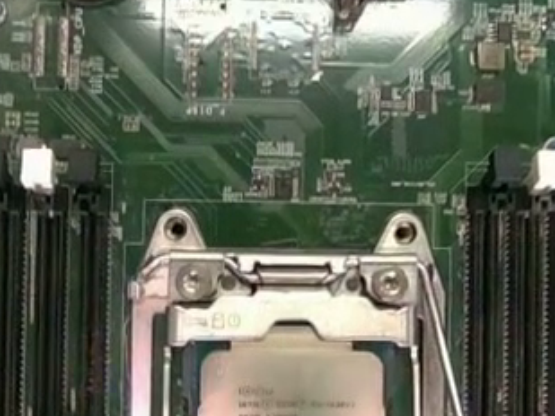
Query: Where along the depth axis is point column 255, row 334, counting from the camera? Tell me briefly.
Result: Looks like 166 mm.
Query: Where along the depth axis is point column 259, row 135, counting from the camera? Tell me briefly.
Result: Looks like 176 mm.
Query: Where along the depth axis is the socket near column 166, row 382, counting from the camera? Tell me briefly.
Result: Looks like 168 mm.
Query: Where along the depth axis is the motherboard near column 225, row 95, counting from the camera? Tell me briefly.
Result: Looks like 176 mm.
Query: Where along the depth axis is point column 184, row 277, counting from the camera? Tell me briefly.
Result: Looks like 167 mm.
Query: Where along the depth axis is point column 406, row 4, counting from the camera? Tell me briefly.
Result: Looks like 181 mm.
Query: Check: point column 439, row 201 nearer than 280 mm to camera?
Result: Yep.
